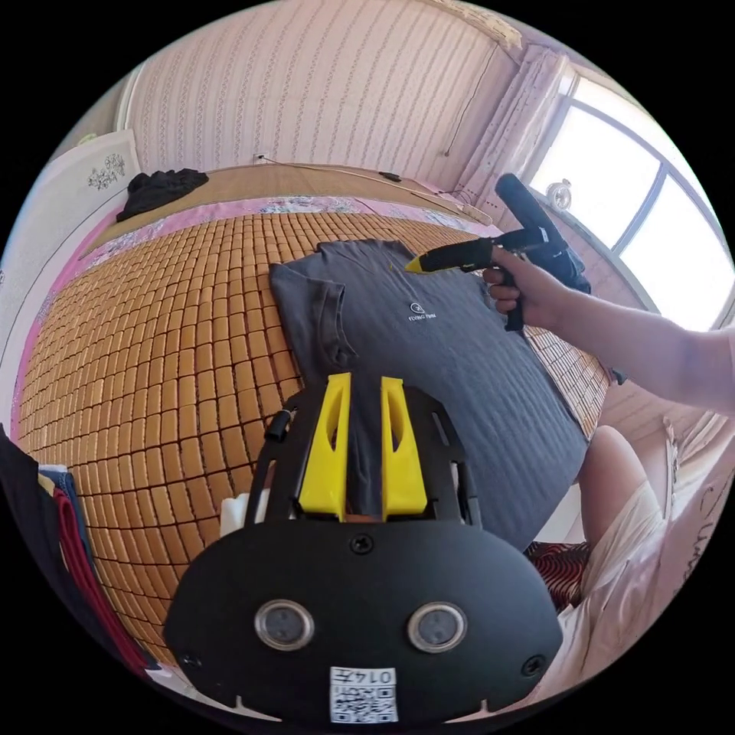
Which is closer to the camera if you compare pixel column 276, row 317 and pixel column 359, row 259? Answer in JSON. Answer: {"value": "pixel column 276, row 317"}
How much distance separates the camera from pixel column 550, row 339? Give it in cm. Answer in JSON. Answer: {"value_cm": 51.2}
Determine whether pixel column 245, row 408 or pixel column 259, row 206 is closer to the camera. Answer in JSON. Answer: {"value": "pixel column 245, row 408"}
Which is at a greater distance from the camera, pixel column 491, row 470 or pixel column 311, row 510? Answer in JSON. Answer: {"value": "pixel column 491, row 470"}
